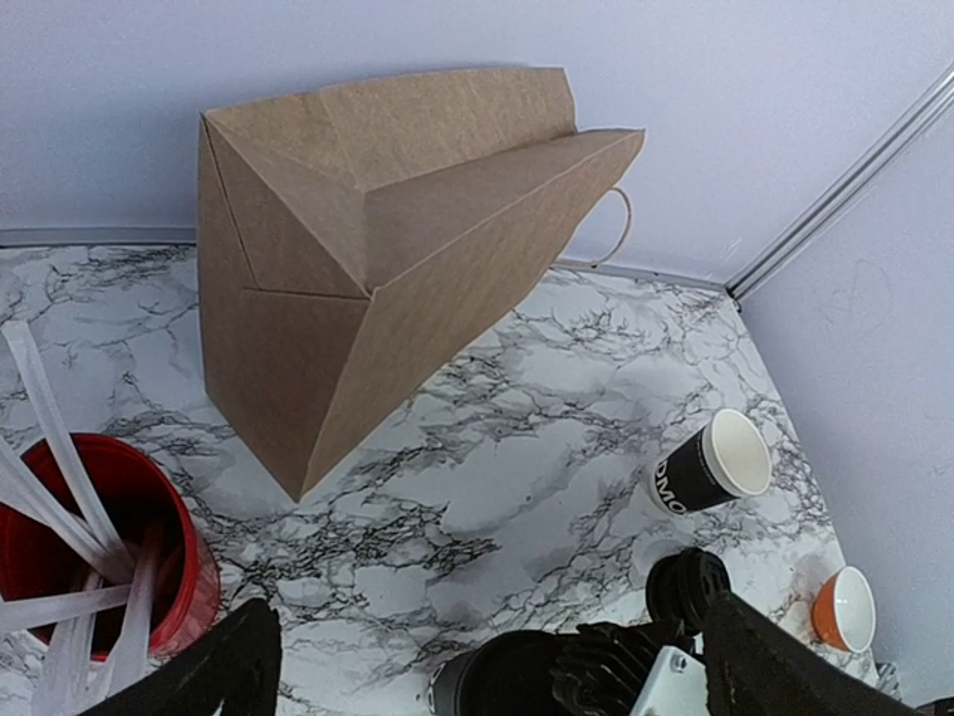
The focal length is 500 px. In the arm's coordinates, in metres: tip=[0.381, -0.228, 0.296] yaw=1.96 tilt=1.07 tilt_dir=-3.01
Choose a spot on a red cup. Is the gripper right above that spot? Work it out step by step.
Red cup: pixel (187, 603)
Where the gripper would land: (326, 647)
Error right in the image ≈ -0.080 m
Error up in the image ≈ 0.007 m
Image right, in the arm's axes = (cos(yaw), sin(yaw)) = (cos(1.96), sin(1.96)) = (-0.379, 0.925)
Image up, in the arm's axes = (-sin(yaw), cos(yaw)) = (-0.925, -0.379)
Move = error right × image right + error up × image up = -0.080 × (-0.379, 0.925) + 0.007 × (-0.925, -0.379) = (0.024, -0.077) m
New position = tip + move = (0.381, -0.228) + (0.024, -0.077) = (0.405, -0.305) m
Length of the move = √(0.024² + (-0.077)²) = 0.081 m
Lined up (within 0.02 m)? 0.081 ≥ 0.02, so no
